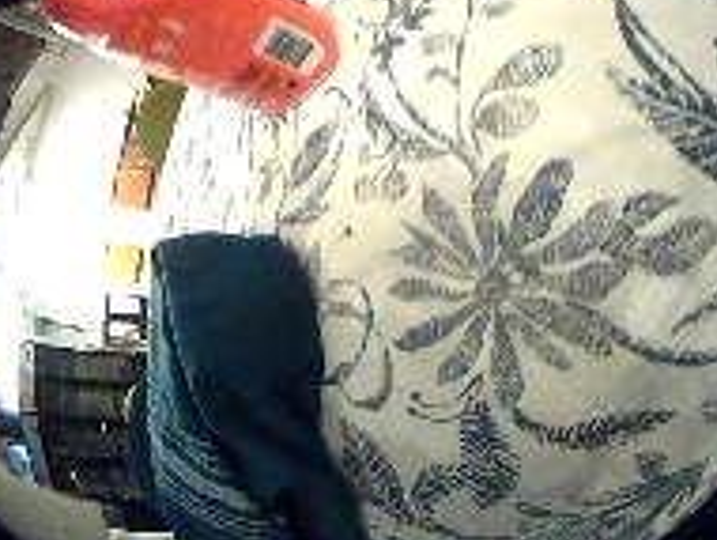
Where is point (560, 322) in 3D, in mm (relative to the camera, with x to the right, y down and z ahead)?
(72, 26, 97)

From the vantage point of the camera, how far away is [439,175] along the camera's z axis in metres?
0.122

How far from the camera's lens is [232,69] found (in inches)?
5.42

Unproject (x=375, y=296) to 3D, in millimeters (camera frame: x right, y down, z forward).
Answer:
(9, 14, 154)

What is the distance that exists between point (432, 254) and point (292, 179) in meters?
0.122

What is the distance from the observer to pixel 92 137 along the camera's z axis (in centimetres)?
299.1

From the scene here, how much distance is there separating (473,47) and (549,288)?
0.110m

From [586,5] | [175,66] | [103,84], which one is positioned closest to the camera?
[586,5]

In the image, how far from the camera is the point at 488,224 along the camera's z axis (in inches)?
4.36

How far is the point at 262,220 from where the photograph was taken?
0.231 metres

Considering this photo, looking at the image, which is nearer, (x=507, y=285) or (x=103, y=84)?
(x=507, y=285)

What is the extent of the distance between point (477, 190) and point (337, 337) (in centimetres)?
11.4

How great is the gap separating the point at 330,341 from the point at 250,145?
0.195 m

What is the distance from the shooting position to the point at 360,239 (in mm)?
158

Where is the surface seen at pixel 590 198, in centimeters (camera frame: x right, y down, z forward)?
(8.2, -1.7, 8.3)

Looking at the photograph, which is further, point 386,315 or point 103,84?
point 103,84

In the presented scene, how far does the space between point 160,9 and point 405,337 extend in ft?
0.699

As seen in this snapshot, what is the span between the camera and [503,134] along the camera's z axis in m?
0.099

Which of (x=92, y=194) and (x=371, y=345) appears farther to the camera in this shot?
(x=92, y=194)

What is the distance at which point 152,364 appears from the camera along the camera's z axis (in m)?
0.217

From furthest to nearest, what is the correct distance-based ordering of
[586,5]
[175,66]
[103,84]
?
[103,84] → [175,66] → [586,5]

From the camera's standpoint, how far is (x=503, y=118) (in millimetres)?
97

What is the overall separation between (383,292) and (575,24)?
152 millimetres
